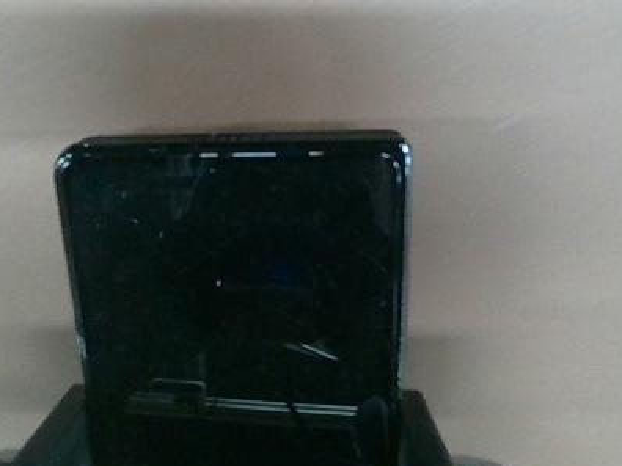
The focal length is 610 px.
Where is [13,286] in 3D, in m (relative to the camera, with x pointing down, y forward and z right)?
(0.015, 0.164, -0.081)

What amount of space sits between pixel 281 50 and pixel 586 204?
0.292 feet

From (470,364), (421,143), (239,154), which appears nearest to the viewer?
(239,154)

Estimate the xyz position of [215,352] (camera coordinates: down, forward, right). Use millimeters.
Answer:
(25, 128, -20)

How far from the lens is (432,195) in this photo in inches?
6.26

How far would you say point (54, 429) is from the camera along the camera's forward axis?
0.432 feet

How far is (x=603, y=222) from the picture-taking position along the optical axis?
0.16m

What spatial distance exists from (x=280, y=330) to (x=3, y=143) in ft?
0.29

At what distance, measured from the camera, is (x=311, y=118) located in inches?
5.95

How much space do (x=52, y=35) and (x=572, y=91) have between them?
0.422 feet

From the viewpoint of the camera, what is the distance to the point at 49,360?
172 mm

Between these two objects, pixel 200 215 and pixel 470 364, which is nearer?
pixel 200 215

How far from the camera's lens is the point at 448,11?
14.3cm

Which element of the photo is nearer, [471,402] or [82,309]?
[82,309]

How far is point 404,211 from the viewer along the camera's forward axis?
0.390 ft

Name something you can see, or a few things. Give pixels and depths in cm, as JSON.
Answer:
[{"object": "phone", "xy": [236, 314], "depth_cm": 12.5}]

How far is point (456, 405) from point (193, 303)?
3.70 inches

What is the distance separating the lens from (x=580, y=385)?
7.10 inches
